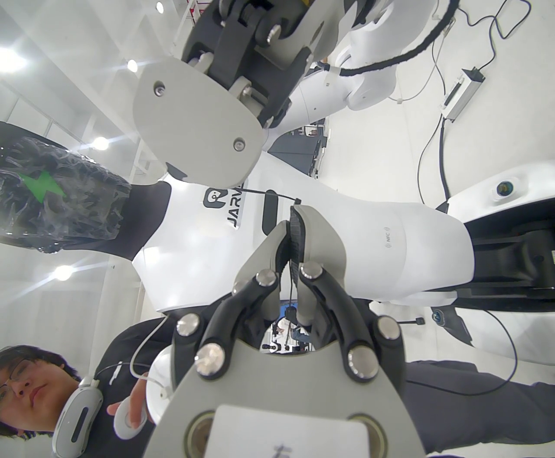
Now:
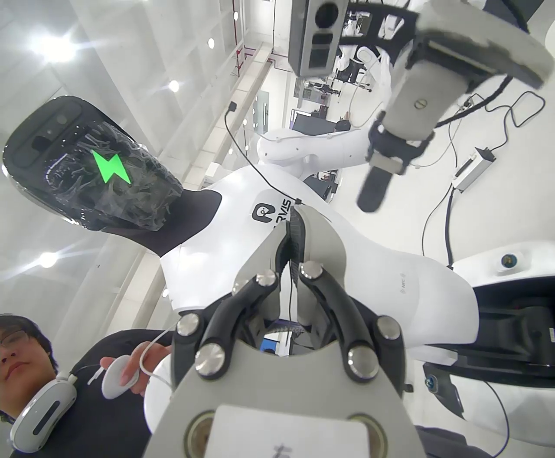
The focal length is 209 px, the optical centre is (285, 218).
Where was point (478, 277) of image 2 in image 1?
[474, 210]
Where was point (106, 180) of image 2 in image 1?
[40, 200]
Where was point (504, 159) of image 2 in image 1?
[493, 78]
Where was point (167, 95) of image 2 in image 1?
[126, 75]
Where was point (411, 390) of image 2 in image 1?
[422, 322]
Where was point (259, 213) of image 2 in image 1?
[210, 199]
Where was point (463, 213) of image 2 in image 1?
[456, 143]
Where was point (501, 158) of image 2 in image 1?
[490, 77]
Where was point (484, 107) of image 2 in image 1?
[467, 21]
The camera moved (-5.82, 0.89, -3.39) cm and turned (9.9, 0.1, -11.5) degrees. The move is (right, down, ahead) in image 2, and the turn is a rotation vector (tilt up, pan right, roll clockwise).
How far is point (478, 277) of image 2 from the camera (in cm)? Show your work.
In image 1: (474, 210)
Lens distortion: small
Corrected for the turn = (474, 210) rotated by (-9.9, -0.1, 11.5) degrees = (472, 285)
Shift in y = 285 − 277 = 8 px, too small to triangulate
Depth ≈ 73.7 cm
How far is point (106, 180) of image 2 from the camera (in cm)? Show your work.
In image 1: (40, 200)
Lens distortion: too large to triangulate
Depth ≈ 27.1 cm
